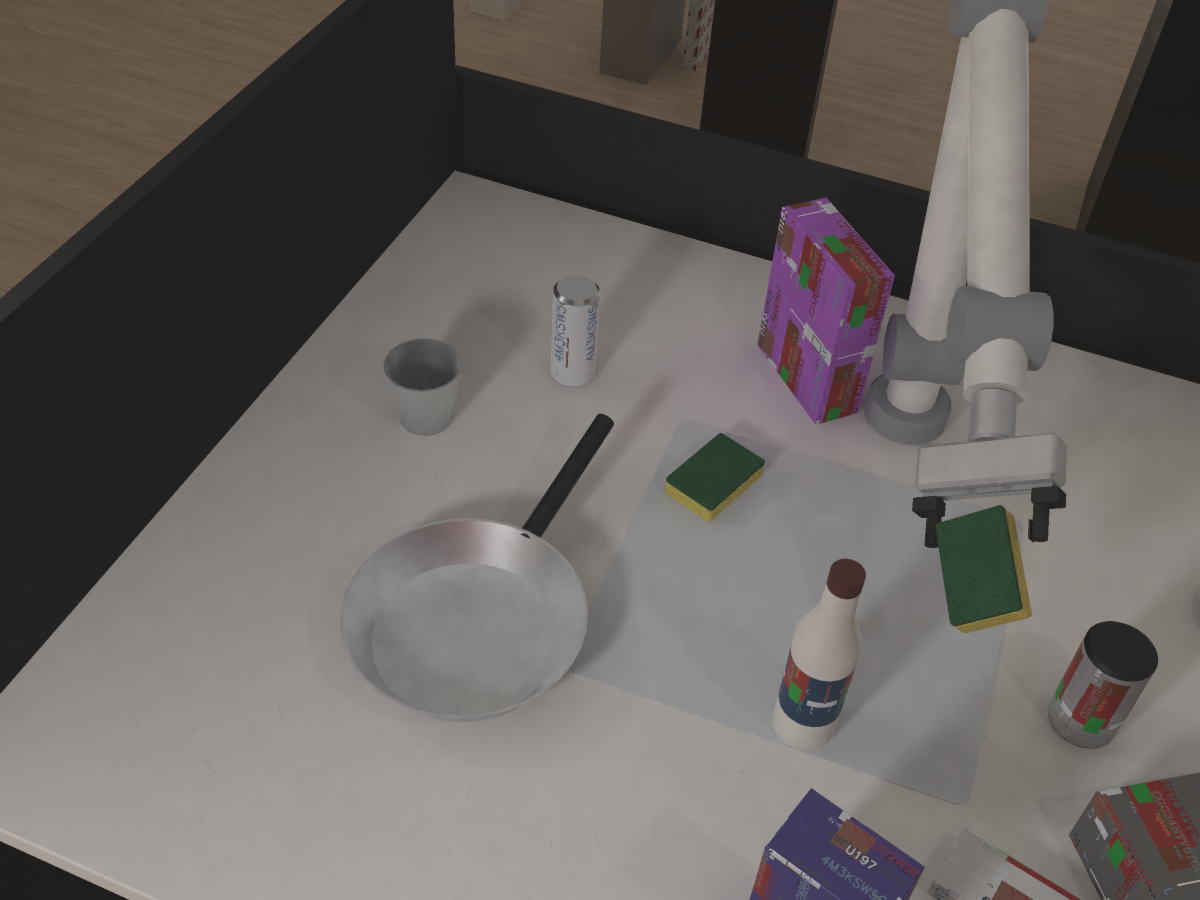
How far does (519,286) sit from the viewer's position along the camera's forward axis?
67.17 inches

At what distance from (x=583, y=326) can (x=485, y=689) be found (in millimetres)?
447

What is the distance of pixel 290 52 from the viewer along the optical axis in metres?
1.408

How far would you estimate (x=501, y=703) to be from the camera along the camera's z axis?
126.9 cm

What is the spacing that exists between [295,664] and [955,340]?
27.85 inches

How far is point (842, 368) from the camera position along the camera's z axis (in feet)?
4.926

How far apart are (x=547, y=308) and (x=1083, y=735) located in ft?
2.657

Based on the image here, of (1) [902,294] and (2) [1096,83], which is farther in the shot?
(2) [1096,83]

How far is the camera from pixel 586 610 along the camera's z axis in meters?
1.299

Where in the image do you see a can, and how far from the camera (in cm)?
[574,330], 151.1 cm

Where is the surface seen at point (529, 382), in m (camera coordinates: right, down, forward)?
(-0.084, -0.081, 1.584)

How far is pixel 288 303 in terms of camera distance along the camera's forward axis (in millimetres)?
1542

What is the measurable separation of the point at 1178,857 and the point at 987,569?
0.926ft

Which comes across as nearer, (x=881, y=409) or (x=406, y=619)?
(x=406, y=619)

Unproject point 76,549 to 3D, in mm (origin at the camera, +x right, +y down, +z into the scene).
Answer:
(-512, 97, 1296)

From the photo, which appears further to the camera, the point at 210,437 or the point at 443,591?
the point at 210,437

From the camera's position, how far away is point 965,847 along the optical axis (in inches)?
45.91

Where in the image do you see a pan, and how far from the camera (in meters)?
(471, 609), 1.343 meters

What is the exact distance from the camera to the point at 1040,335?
4.012 feet
